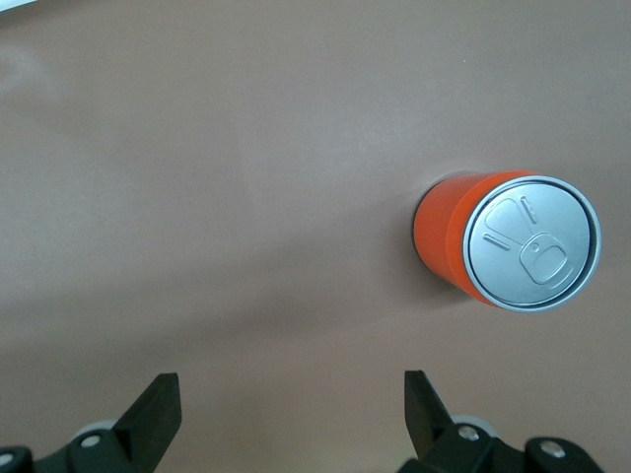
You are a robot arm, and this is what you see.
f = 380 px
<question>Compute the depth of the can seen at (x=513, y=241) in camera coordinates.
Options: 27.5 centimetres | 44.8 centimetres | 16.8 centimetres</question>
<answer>44.8 centimetres</answer>
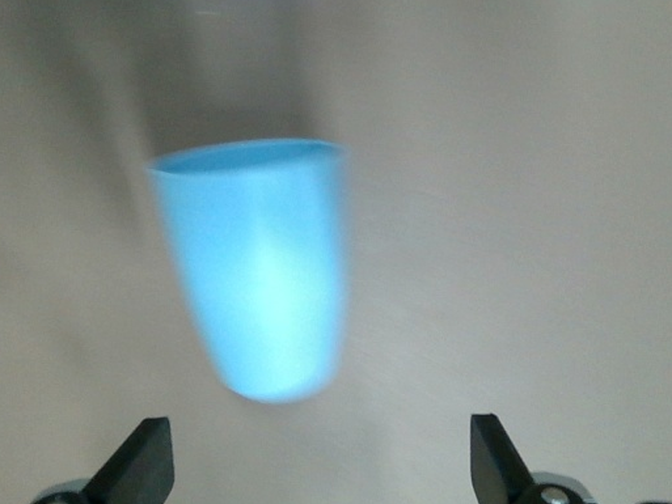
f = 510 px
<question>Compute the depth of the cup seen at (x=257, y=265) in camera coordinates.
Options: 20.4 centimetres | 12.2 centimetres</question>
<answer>20.4 centimetres</answer>
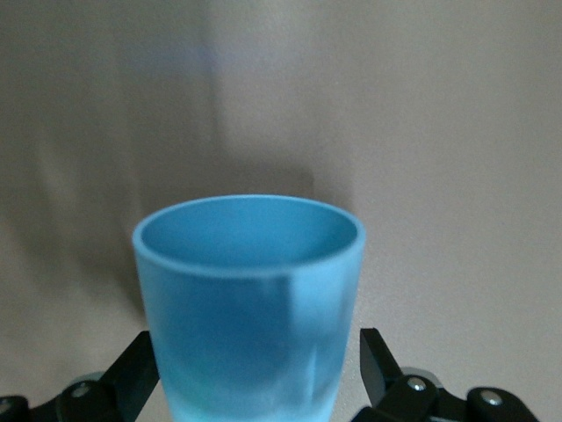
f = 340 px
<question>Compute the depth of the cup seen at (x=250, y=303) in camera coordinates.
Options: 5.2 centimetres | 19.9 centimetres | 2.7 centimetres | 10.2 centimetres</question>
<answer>10.2 centimetres</answer>
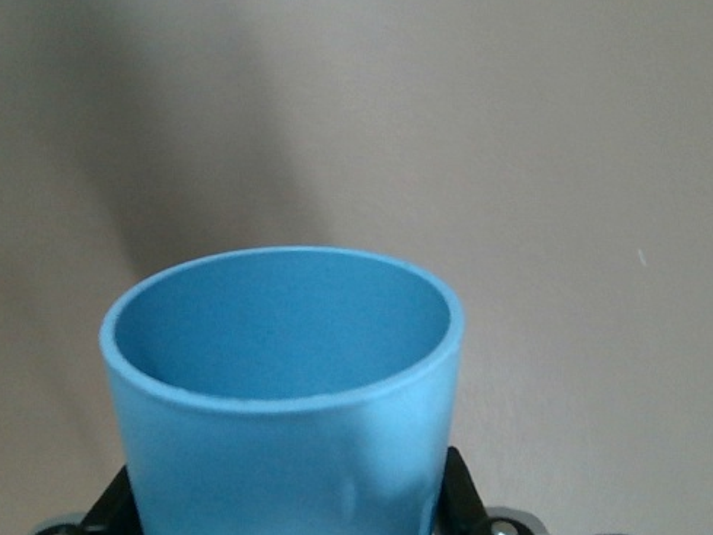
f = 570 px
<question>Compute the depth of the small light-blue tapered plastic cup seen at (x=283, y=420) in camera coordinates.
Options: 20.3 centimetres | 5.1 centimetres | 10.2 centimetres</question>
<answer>10.2 centimetres</answer>
